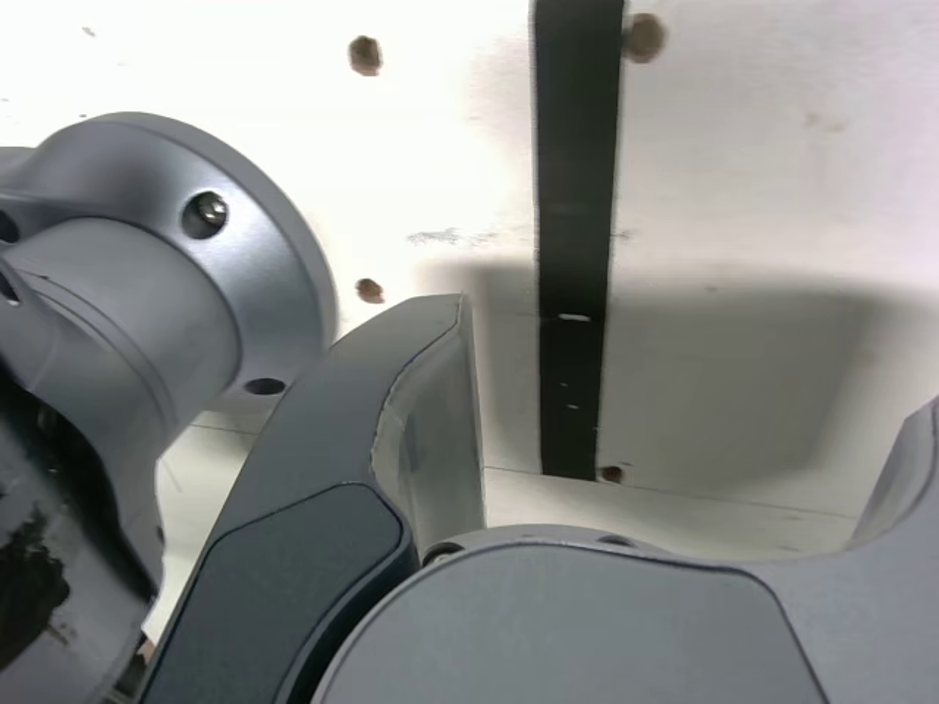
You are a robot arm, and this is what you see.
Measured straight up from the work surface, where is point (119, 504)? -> roughly 7.8 cm
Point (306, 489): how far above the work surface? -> roughly 10.0 cm
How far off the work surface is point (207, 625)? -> roughly 11.9 cm
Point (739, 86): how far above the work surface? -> roughly 0.0 cm
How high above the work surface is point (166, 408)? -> roughly 5.6 cm
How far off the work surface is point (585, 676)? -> roughly 11.8 cm
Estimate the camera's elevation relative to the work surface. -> roughly 14.2 cm
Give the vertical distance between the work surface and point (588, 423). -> roughly 0.0 cm
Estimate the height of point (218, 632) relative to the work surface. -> roughly 11.9 cm
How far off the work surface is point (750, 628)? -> roughly 11.1 cm
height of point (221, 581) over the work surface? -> roughly 11.3 cm
